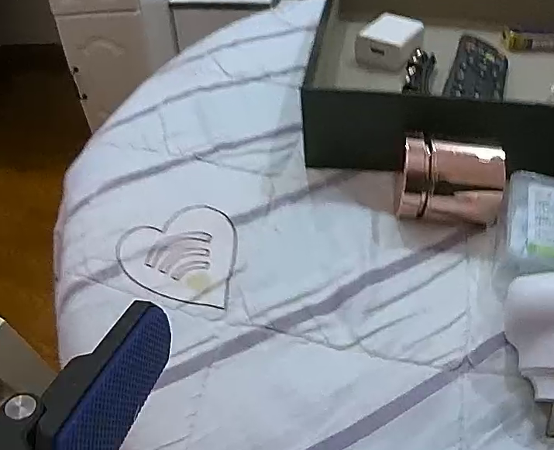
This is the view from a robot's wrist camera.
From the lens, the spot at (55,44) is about 190.2 centimetres away.
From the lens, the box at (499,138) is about 24.0 centimetres away.
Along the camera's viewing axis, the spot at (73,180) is 29.9 centimetres out.
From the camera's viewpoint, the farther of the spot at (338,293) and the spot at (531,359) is the spot at (338,293).
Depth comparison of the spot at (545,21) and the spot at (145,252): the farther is the spot at (545,21).
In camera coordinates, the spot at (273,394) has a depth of 19.0 centimetres.
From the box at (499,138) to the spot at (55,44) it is 215.5 centimetres.
